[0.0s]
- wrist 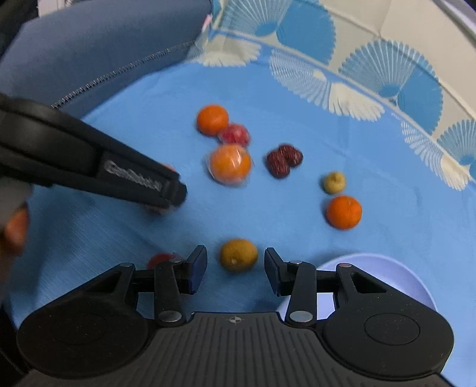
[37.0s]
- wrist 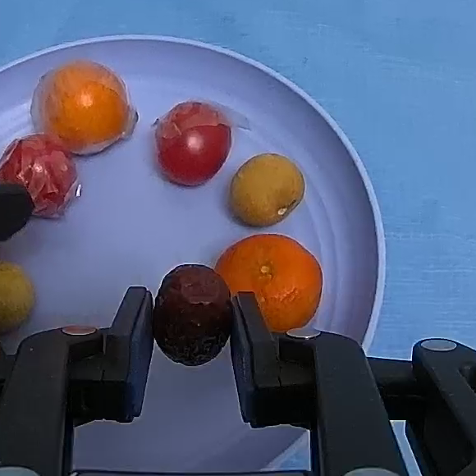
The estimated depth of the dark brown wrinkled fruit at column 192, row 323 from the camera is 5in.
